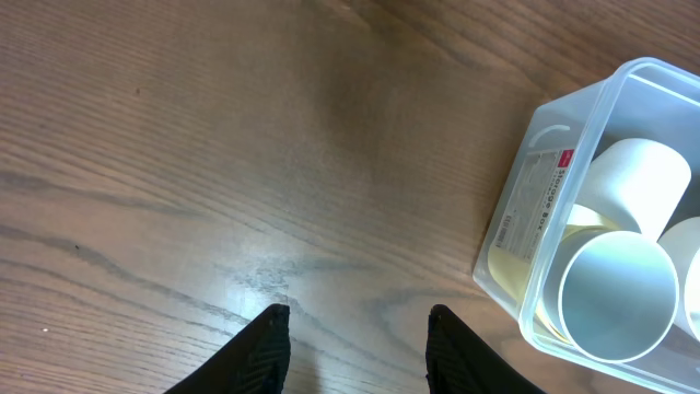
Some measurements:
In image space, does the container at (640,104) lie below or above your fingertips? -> above
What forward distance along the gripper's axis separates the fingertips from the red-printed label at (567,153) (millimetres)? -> around 141 mm
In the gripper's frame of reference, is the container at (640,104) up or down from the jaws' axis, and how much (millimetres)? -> 27 mm up
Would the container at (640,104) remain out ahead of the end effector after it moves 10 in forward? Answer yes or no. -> no
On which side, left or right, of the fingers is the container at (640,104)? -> right
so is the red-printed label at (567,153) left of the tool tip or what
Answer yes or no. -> no
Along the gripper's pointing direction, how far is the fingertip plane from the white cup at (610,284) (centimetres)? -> around 10.5 cm
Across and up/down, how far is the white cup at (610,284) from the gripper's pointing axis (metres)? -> 0.163 m to the right, 0.072 m down
